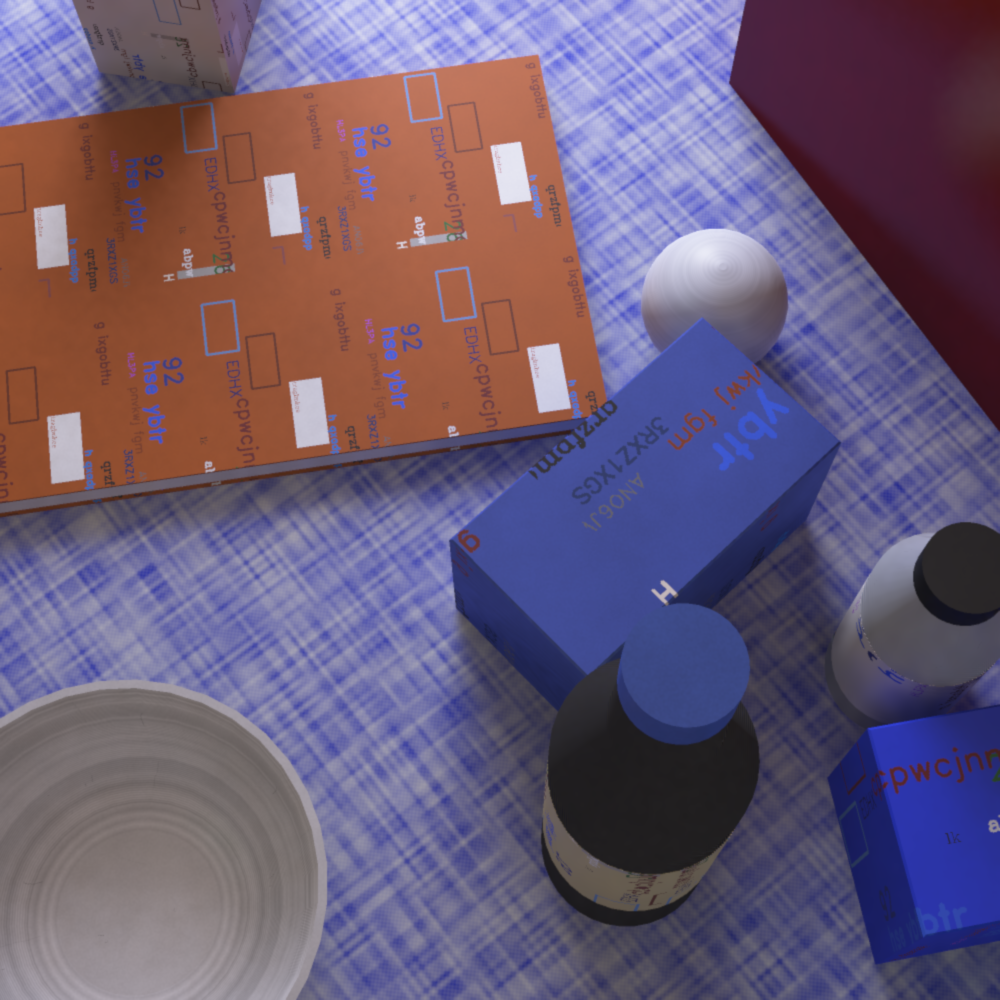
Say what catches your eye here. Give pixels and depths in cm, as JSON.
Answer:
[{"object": "box", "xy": [640, 511], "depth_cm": 57.5}]

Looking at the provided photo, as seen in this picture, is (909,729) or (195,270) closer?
(909,729)

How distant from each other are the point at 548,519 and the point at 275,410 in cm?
13.9

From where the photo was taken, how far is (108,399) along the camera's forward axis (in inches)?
25.98

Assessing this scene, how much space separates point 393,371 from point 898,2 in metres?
0.231

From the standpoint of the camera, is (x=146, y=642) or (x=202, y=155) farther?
(x=202, y=155)

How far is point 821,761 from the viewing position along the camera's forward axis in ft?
2.036

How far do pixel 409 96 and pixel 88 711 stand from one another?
29.1 centimetres

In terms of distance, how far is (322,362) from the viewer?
0.665m

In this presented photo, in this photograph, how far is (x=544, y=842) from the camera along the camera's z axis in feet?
1.901

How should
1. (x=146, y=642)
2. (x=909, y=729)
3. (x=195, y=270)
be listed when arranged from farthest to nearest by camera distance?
(x=195, y=270) > (x=146, y=642) > (x=909, y=729)

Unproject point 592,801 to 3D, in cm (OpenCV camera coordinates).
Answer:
(2.5, 8.2, 46.2)

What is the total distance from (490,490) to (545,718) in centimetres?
9.3

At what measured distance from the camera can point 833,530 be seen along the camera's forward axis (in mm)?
653

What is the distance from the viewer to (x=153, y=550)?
65.2 cm

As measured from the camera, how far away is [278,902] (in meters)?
0.587

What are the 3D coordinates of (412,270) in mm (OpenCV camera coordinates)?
(-35, -92, 680)

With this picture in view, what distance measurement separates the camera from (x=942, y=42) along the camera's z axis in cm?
56.7
